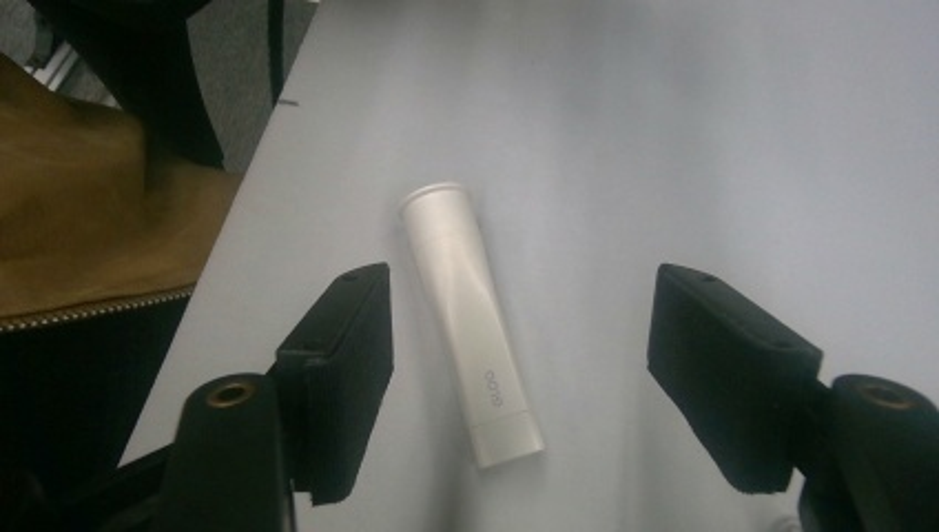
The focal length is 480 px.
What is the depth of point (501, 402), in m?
0.140
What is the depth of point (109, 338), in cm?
18.3
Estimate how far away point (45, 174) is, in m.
0.196
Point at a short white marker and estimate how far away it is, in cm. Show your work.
Location: (470, 333)
Edge pixels: (429, 187), (510, 459)
Size in the image = sqrt((510 - 429)^2 + (459 - 187)^2) = 284 px
Physical size: about 8.7 cm
Distance = focal length * physical size / size in the image = 480 * 8.7 / 284 = 14.7 cm
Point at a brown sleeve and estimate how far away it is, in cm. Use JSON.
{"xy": [89, 209], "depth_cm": 20.6}
